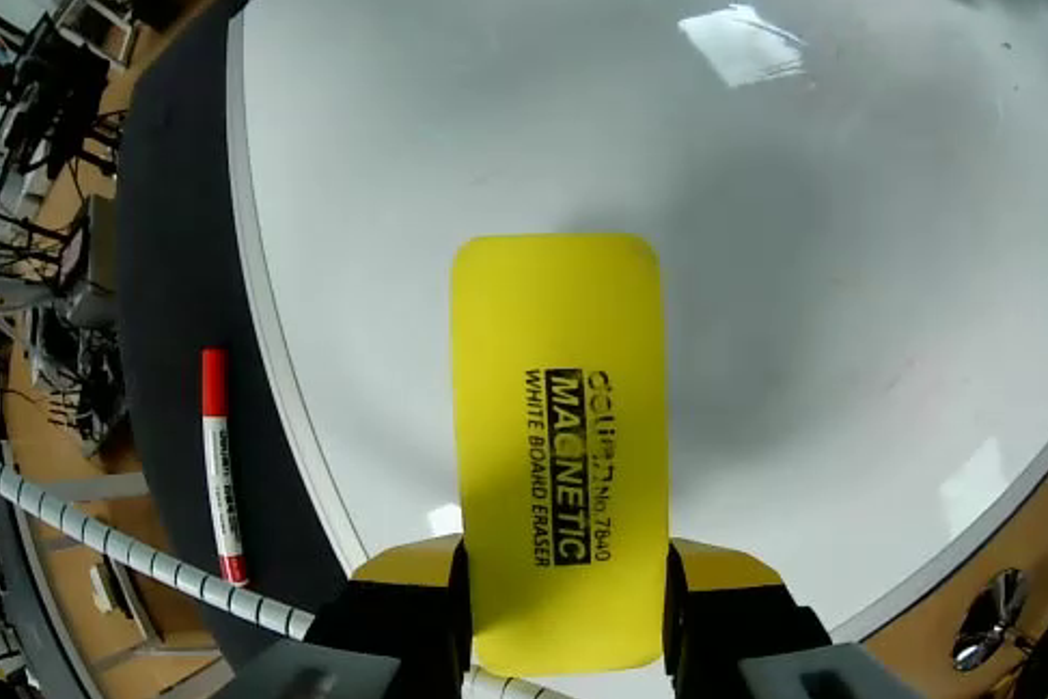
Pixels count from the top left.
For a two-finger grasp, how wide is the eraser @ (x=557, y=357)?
4.4 cm.
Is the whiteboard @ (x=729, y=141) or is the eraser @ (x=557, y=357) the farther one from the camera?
The whiteboard.
